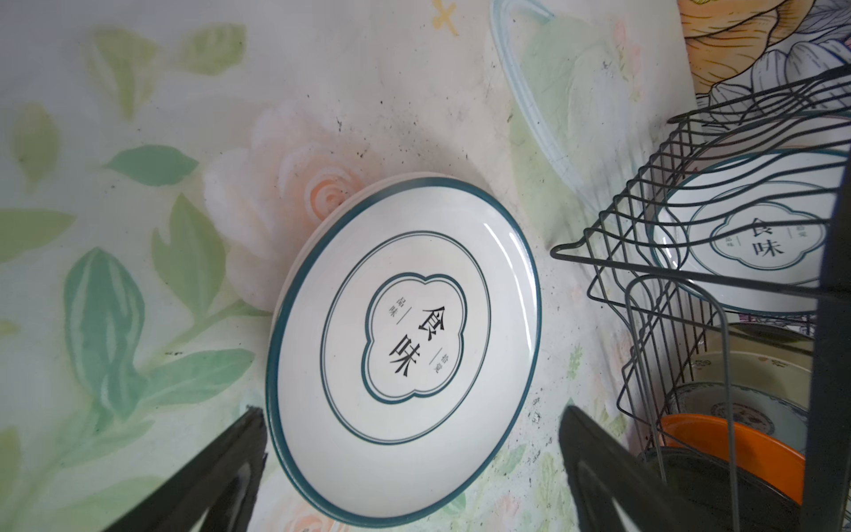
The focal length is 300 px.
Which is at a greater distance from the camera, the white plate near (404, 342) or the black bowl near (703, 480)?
black bowl
